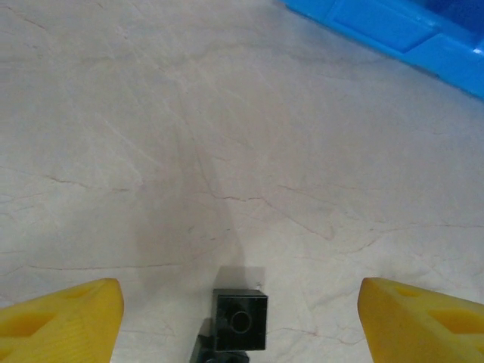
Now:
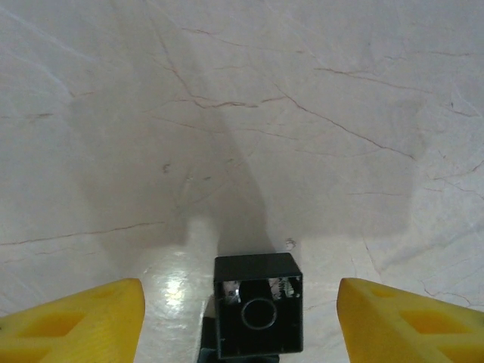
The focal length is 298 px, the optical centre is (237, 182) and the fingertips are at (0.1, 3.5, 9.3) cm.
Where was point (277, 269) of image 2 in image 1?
[253, 293]
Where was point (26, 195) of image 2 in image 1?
[98, 237]
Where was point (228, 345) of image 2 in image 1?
[220, 343]
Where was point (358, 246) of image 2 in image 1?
[298, 291]
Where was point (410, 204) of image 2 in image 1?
[327, 267]
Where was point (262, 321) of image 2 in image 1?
[242, 328]
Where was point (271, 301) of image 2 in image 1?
[248, 314]
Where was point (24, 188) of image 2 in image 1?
[98, 232]
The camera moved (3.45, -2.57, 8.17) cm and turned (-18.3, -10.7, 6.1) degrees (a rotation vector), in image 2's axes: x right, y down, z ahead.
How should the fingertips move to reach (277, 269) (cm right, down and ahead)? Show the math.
Same point in image 1: (253, 293)
Lens distortion: small
Corrected for the turn = (253, 293) rotated by (18.3, 10.7, -6.1) degrees = (314, 190)
Parallax in y = 190 - 269 = -79 px
Pixels from centre = 190 - 182 = 8 px
Depth = (focal length * move down - pixels from centre * move ahead) / parallax = (298 * (-2.57) - 8 * 8.17) / (-79) = (-765.86 - 65.36) / (-79) = -831.22 / (-79) = 10.5 cm
Right of the camera = (x - centre x) * depth / focal length = (277 - 237) * 10.5 / 298 = 1.4 cm
Down from the camera = (y - centre y) * depth / focal length = (269 - 182) * 10.5 / 298 = 3.1 cm
Offset = (right, down, depth) - fingertips = (1.4, 3.1, 10.5) - (0.1, 3.5, 9.3) = (1.3, -0.4, 1.2) cm
Is that point where the fingertips would close? maybe
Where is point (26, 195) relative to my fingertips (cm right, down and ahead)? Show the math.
Same point in image 1: (98, 237)
Lens distortion: small
Corrected for the turn = (98, 237) rotated by (18.3, 10.7, -6.1) degrees = (164, 151)
Parallax in x = 164 - 26 = 138 px
Pixels from centre = 164 - 237 = -73 px
Depth = (focal length * move right - pixels from centre * move ahead) / parallax = (298 * 3.45 - (-73) * 8.17) / 138 = (1028.1 - (-596.41)) / 138 = 1624.51 / 138 = 11.8 cm
Right of the camera = (x - centre x) * depth / focal length = (26 - 237) * 11.8 / 298 = -8.4 cm
Down from the camera = (y - centre y) * depth / focal length = (195 - 182) * 11.8 / 298 = 0.5 cm
Offset = (right, down, depth) - fingertips = (-8.4, 0.5, 11.8) - (0.1, 3.5, 9.3) = (-8.5, -3.0, 2.5) cm
Is that point where the fingertips would close? no
